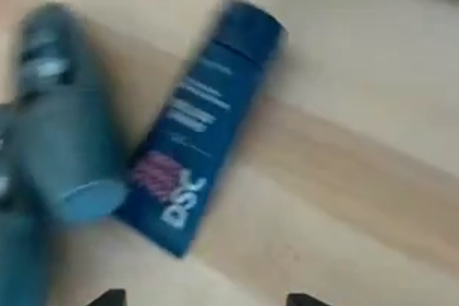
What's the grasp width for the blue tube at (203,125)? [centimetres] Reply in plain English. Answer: The blue tube at (203,125) has a width of 3.5 cm.
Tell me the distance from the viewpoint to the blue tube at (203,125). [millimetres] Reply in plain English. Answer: In camera coordinates, the blue tube at (203,125) has a depth of 198 mm.
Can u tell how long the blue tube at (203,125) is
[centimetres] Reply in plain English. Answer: The object referred to as the blue tube at (203,125) is roughly 10.4 cm long.
